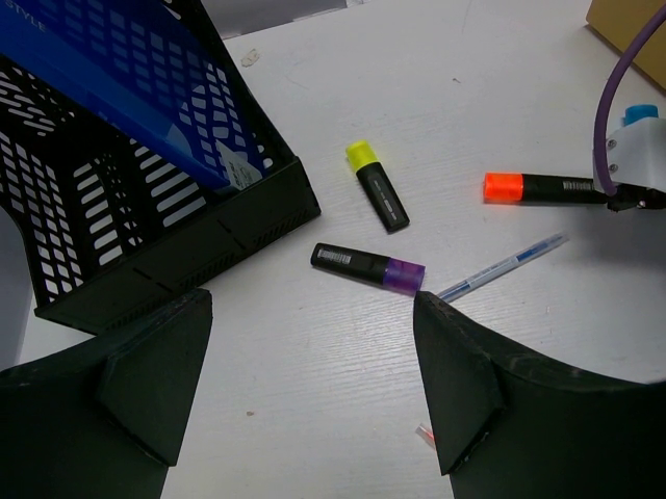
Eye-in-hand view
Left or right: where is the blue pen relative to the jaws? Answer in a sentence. Measured against the claw, the blue pen lies right.
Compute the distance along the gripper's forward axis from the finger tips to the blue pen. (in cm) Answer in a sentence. Ignoring sideways offset, the blue pen is ahead of the fingertips along the approach axis by 12.3 cm.
